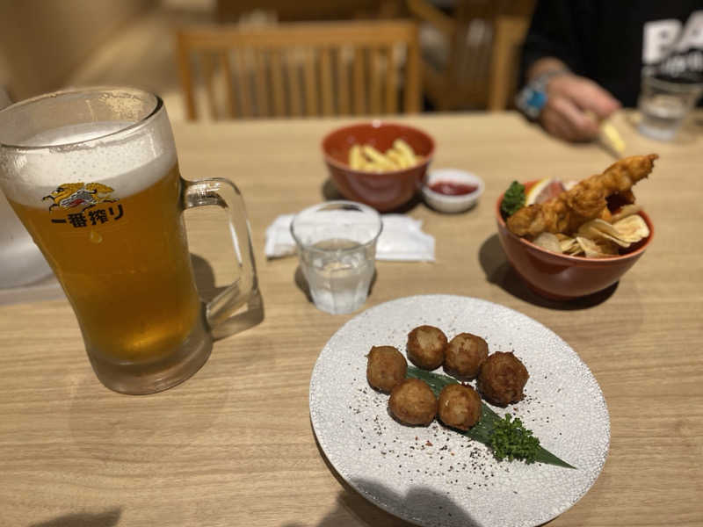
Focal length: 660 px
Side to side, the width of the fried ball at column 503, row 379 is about 1.4 inches.
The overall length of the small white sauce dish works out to 2.6 inches.
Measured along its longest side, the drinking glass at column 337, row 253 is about 3.9 inches.
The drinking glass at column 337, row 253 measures 2.7 inches across.
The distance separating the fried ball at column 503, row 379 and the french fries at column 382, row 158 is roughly 12.5 inches.
